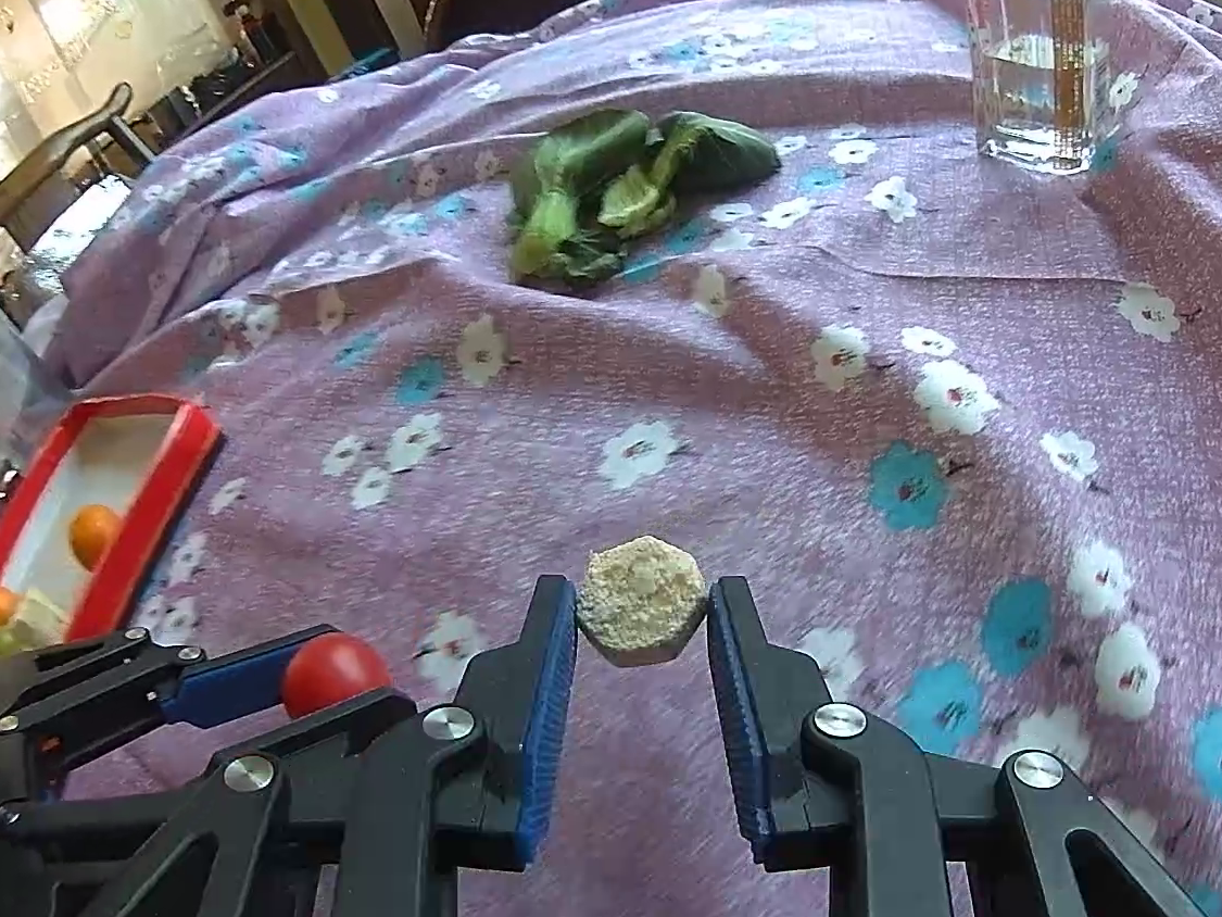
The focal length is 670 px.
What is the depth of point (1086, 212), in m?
0.205
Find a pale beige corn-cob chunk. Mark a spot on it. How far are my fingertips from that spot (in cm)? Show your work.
Where the fingertips would meet: at (639, 607), depth ≈ 12.9 cm
Pale beige corn-cob chunk: at (644, 600), depth ≈ 11.9 cm
Forward = object depth - fingertip depth = 11.9 - 12.9 = -1.0 cm
Right of the fingertips ≈ 0.1 cm
Down from the fingertips ≈ -0.4 cm
Total distance = √(forward² + right² + down²) = √((-1.0)² + 0.1² + (-0.4)²) = 1.1 cm
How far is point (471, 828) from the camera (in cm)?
6.5
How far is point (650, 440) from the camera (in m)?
0.206
